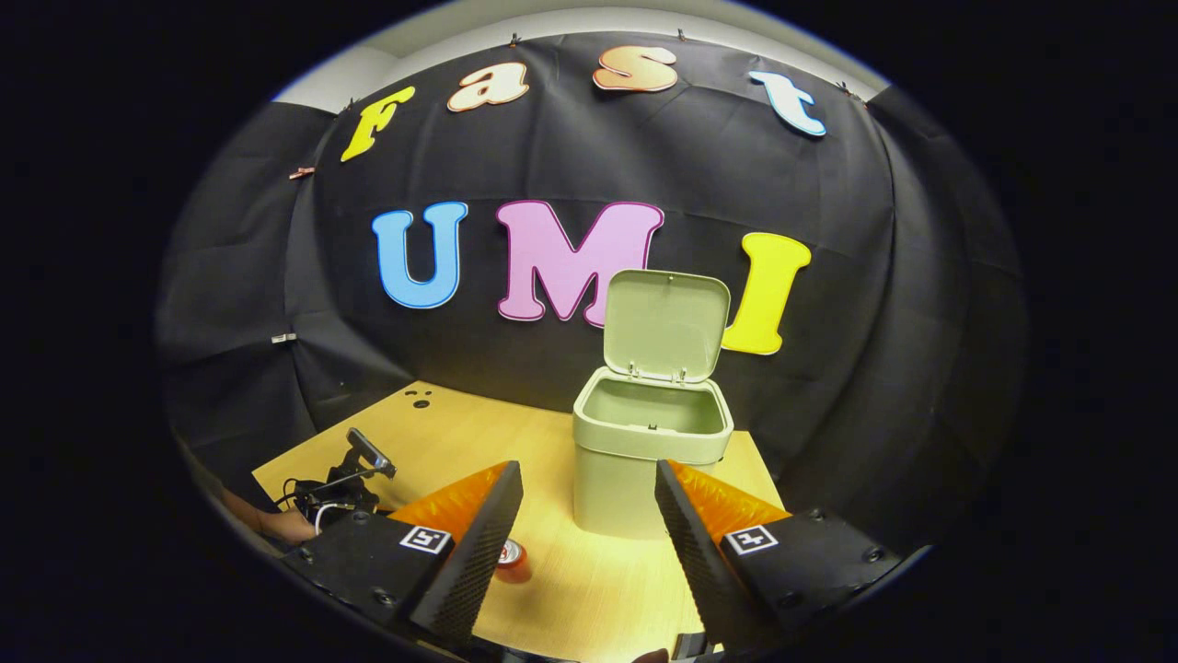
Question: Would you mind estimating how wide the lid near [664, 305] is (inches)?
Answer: 7.7 inches

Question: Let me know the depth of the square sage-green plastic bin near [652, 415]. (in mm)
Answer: 552 millimetres

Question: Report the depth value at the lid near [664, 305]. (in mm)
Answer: 453 millimetres

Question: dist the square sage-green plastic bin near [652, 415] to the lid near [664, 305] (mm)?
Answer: 247 millimetres

